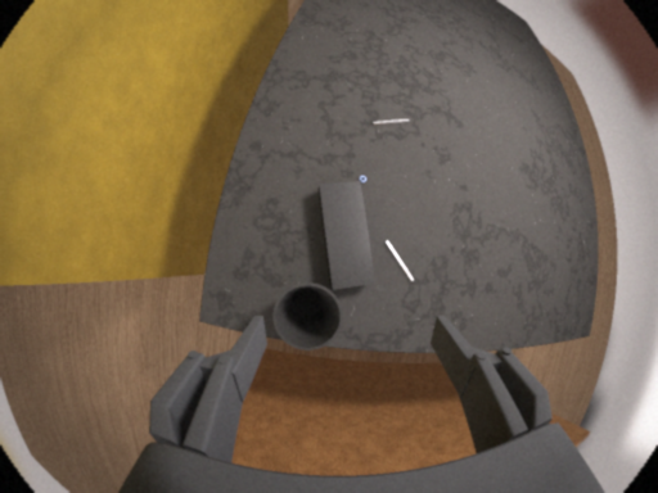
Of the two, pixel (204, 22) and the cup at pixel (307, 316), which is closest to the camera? The cup at pixel (307, 316).
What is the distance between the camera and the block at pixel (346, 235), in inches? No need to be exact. Approx. 13 in.
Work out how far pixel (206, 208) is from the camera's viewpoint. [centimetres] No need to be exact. Approx. 93 cm.
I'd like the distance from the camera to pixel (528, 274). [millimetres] Approx. 403 mm.
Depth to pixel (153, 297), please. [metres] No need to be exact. Approx. 1.05 m.
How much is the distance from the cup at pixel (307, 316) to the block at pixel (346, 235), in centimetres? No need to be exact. Approx. 13 cm.
